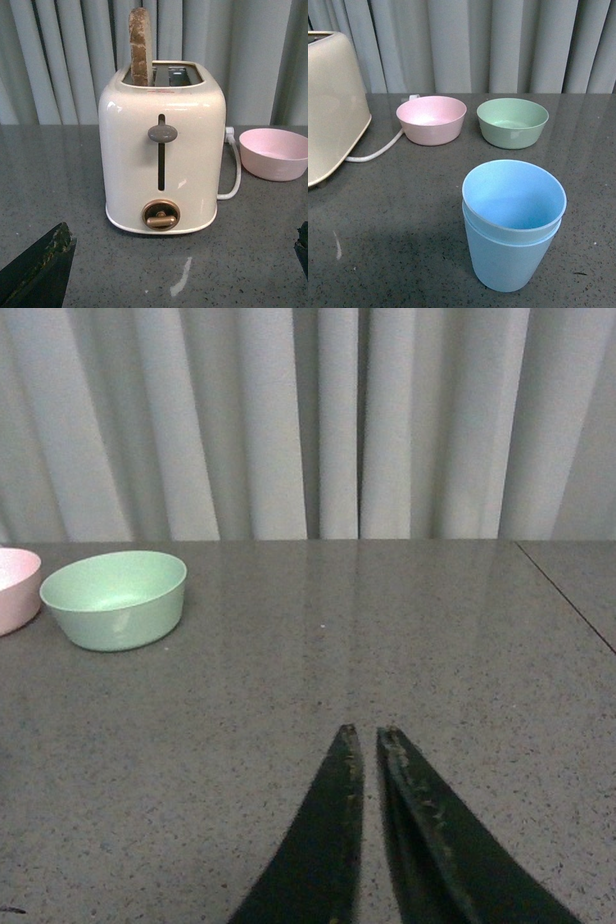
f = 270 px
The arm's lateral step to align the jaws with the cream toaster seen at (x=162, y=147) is 2 millimeters to the left.
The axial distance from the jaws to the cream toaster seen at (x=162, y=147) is 134 millimeters.
